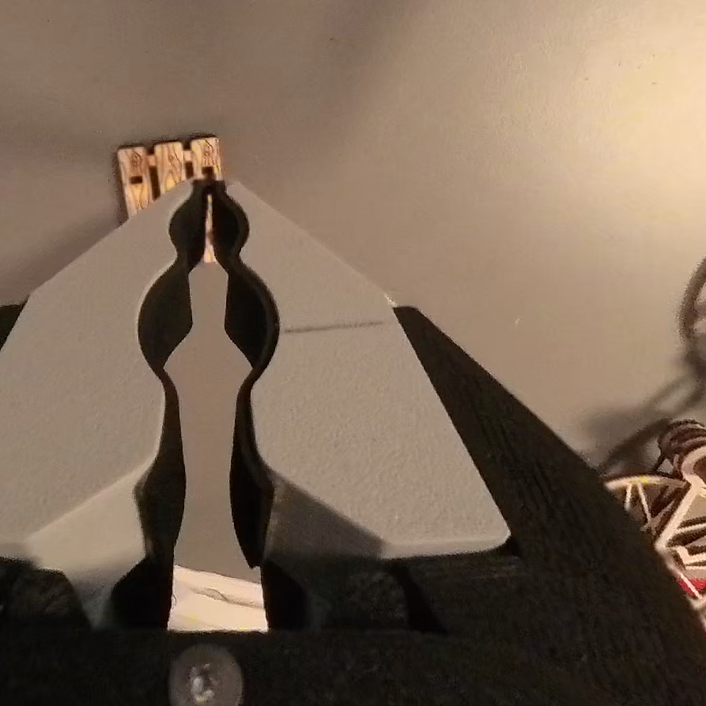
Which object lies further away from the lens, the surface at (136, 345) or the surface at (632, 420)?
surface at (632, 420)
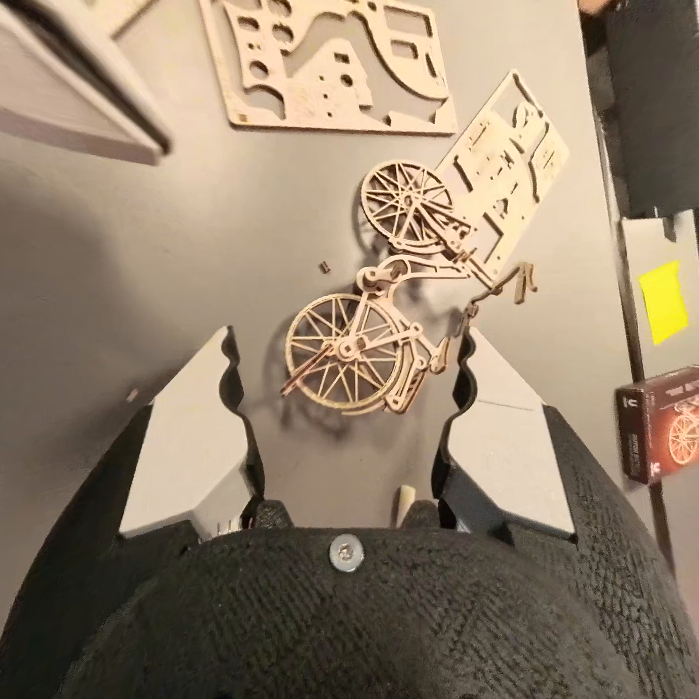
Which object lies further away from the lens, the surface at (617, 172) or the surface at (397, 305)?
surface at (617, 172)
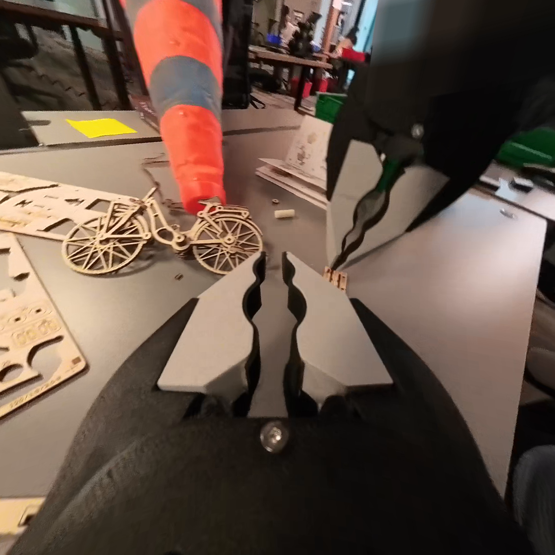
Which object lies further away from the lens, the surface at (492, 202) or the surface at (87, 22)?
surface at (87, 22)
